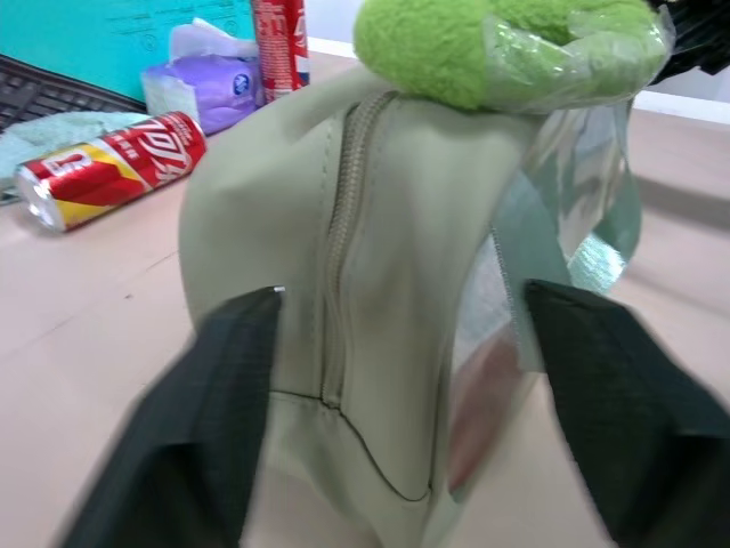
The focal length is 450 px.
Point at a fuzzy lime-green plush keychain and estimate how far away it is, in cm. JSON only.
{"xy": [516, 56], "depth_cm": 9.3}
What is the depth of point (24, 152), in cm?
40.1
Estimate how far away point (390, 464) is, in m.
0.124
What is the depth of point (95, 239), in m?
0.338
